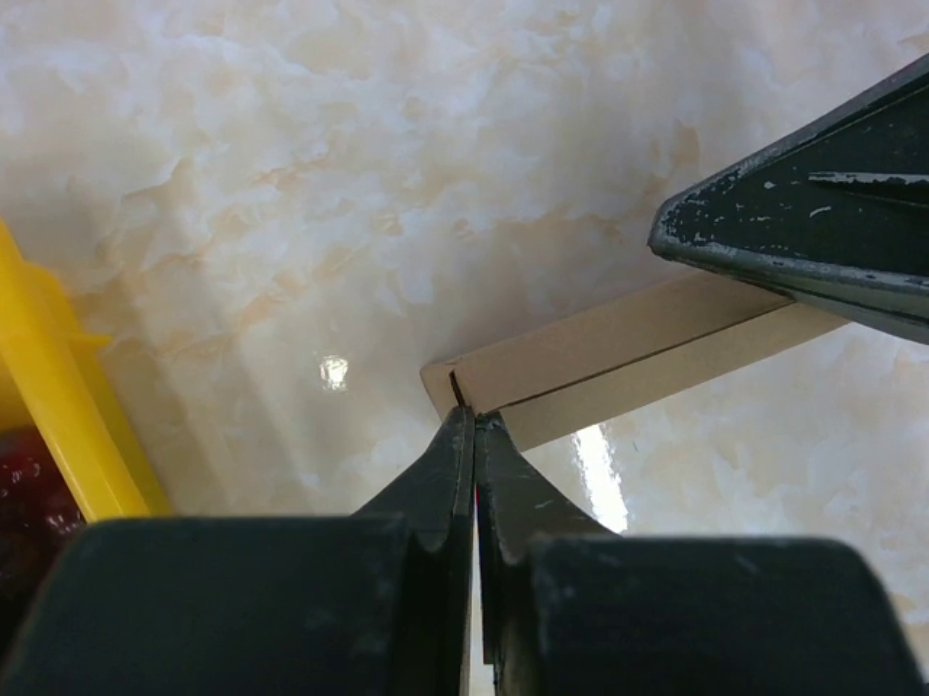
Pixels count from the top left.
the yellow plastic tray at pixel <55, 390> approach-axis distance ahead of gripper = 0.3 inches
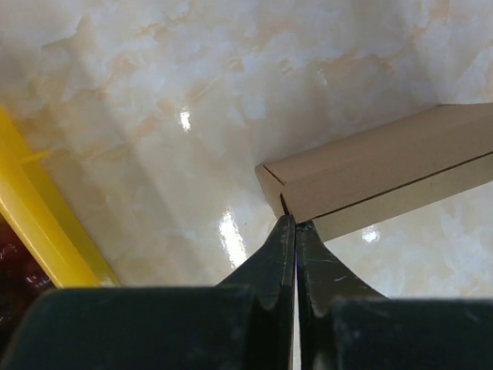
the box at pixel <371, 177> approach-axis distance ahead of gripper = 0.4 inches
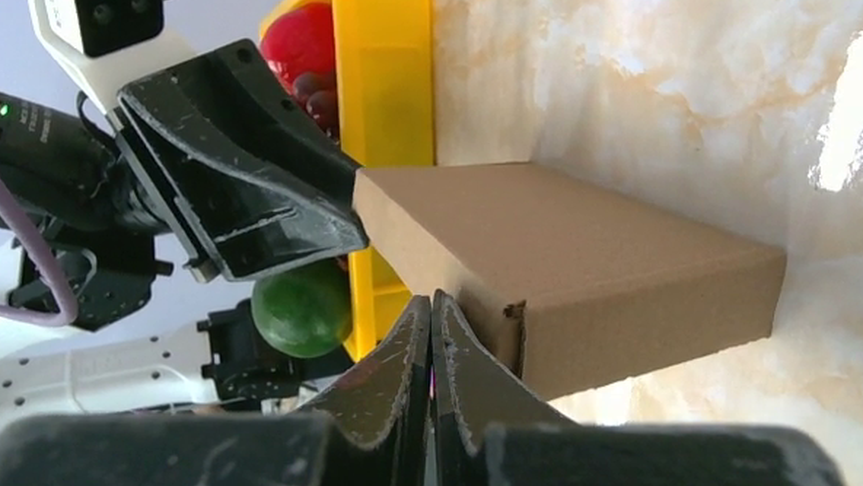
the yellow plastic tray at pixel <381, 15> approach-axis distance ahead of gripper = 8.8 inches
